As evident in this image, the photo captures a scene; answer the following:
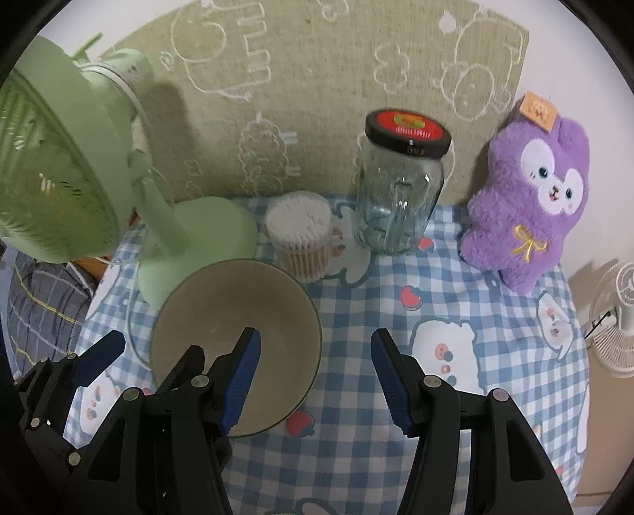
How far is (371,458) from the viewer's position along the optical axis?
6.07 inches

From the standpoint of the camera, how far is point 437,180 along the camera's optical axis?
174mm

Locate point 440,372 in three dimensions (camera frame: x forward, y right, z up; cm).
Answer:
(19.0, 11.5, -9.2)

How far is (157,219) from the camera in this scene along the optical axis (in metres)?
0.215

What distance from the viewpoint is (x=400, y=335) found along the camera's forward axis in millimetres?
212

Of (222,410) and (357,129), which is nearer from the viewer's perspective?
(222,410)

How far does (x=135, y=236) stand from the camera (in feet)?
1.013

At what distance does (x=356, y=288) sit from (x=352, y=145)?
16.2cm

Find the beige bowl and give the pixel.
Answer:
(233,340)

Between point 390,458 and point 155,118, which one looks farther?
point 155,118

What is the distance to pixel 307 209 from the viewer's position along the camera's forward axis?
204 mm

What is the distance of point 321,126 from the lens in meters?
0.235

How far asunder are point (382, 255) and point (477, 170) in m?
0.175

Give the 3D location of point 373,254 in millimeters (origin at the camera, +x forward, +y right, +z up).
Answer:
(265, 65, 20)

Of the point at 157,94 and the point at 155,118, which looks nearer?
the point at 157,94

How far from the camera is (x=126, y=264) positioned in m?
0.279

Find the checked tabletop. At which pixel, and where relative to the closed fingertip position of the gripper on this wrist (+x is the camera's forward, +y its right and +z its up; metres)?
(436, 301), offset (0.099, 0.123, 0.007)

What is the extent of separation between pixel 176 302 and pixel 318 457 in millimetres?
169

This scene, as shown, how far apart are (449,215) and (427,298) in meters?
0.135
